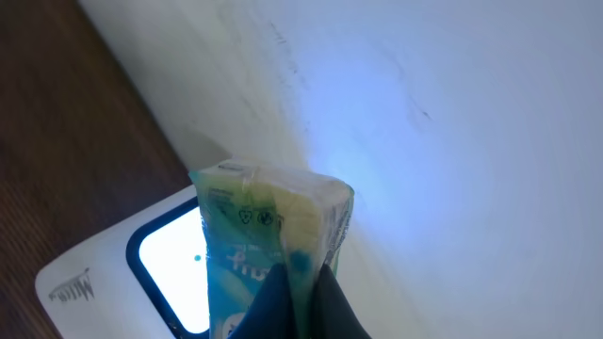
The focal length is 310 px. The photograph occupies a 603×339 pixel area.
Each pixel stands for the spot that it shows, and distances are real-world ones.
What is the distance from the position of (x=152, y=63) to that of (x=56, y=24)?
0.077 meters

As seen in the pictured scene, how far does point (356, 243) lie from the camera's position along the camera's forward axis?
245mm

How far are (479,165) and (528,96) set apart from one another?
0.046 metres

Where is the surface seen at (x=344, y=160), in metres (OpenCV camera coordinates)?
(0.034, -0.006, 0.226)

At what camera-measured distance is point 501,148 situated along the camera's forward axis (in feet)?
0.587

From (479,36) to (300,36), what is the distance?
109mm

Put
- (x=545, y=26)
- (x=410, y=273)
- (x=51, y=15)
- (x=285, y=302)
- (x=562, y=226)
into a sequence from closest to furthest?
1. (x=285, y=302)
2. (x=545, y=26)
3. (x=562, y=226)
4. (x=410, y=273)
5. (x=51, y=15)

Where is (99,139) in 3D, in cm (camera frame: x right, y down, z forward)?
(-15.8, -2.3, 24.0)

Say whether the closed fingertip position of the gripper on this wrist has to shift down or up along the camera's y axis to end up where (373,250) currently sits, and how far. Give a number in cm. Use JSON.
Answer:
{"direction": "down", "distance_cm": 2.9}

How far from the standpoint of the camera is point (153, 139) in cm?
27.7

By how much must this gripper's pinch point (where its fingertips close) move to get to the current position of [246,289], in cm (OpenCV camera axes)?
(-1.7, 0.5, 0.6)

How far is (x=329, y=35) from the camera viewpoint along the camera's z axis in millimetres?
202

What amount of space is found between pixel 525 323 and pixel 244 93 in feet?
0.856

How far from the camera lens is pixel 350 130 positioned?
21.7 cm

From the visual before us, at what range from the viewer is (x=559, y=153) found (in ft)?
0.550

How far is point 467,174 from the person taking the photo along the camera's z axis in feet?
0.628

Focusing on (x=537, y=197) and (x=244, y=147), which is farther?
(x=244, y=147)

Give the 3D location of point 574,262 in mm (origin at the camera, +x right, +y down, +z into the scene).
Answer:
(165, 56, 181)

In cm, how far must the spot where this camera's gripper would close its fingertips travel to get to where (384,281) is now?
17.4

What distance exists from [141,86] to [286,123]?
0.526ft

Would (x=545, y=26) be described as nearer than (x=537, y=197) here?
Yes

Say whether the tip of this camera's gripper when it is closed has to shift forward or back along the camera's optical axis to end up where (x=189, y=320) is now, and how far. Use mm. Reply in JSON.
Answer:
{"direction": "forward", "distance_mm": 69}

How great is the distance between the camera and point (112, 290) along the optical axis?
0.154 metres

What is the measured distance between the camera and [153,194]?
255 mm

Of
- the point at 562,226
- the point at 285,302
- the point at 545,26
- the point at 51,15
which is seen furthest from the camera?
the point at 51,15

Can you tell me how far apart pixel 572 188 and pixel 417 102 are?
3.84 inches

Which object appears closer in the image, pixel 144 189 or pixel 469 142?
pixel 469 142
